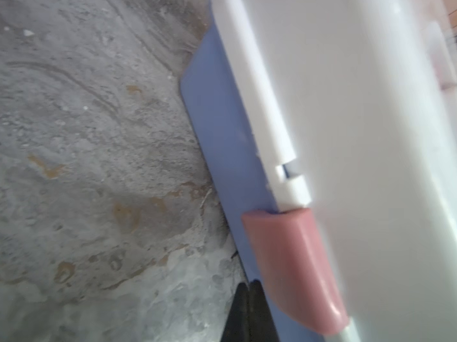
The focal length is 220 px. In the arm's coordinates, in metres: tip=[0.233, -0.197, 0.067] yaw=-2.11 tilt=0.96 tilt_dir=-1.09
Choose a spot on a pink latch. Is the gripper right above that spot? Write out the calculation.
Pink latch: at (293, 265)
Going straight down, the gripper lands at: (192, 279)
Offset right in the image ~ 0.010 m
Offset up in the image ~ 0.012 m
Image right, in the arm's axes = (cos(yaw), sin(yaw)) = (cos(-2.11), sin(-2.11)) = (-0.513, -0.858)
Image up, in the arm's axes = (-sin(yaw), cos(yaw)) = (0.858, -0.513)
Move = offset right * image right + offset up * image up = 0.010 * (-0.513, -0.858) + 0.012 * (0.858, -0.513) = (0.005, -0.015) m
Target = tip + move = (0.233, -0.197) + (0.005, -0.015) = (0.238, -0.212) m
Distance to move = sqrt(0.005**2 + (-0.015)**2) = 0.016 m
Lined up (within 0.02 m)? 0.016 < 0.02, so yes
